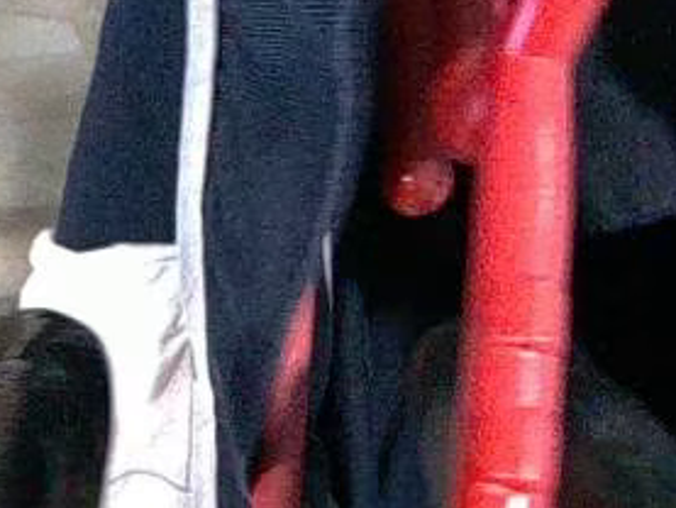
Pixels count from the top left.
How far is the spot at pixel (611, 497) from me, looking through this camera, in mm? about 69 mm
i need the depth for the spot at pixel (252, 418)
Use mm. about 129 mm
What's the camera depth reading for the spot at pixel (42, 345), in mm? about 84 mm
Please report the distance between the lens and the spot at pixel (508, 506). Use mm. about 64 mm
